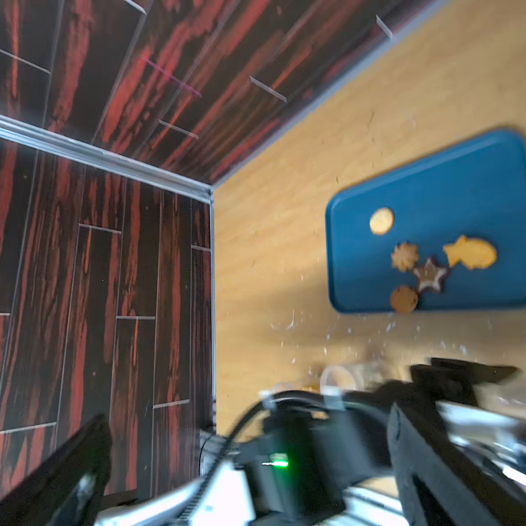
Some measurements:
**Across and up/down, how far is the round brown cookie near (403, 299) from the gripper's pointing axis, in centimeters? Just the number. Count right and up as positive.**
23.7, -16.6

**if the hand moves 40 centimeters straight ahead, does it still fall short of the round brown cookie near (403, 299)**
No.

